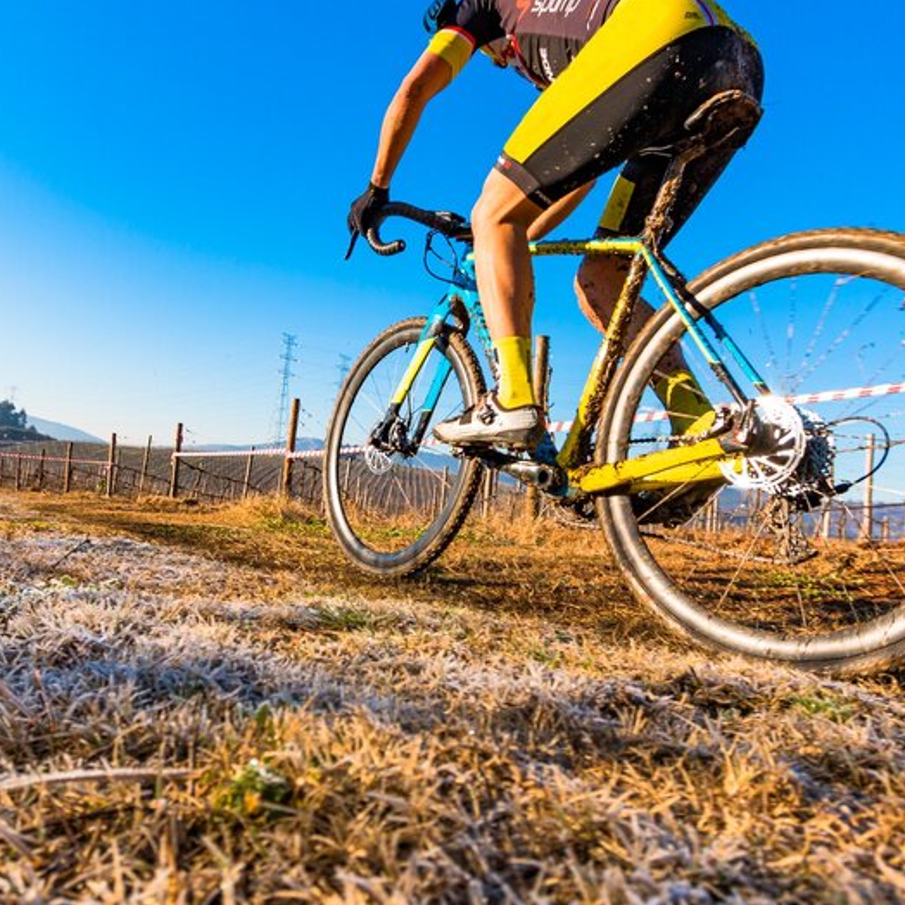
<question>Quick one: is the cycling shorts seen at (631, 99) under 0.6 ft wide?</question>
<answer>no</answer>
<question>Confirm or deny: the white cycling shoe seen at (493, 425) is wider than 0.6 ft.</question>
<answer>no</answer>
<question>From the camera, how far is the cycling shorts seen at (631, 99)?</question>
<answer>~5 ft</answer>
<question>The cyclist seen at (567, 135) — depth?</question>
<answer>~5 ft</answer>
